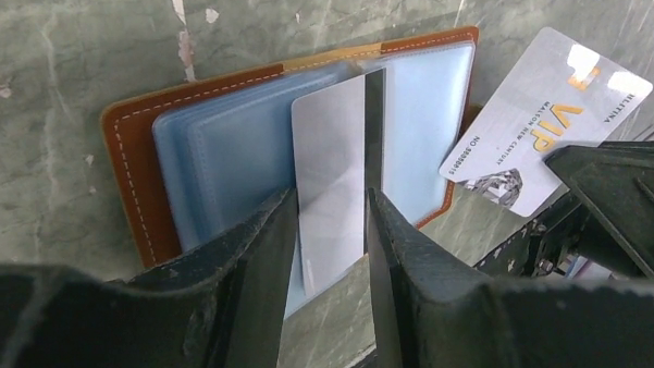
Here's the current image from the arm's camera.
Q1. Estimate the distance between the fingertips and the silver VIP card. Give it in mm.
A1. 102 mm

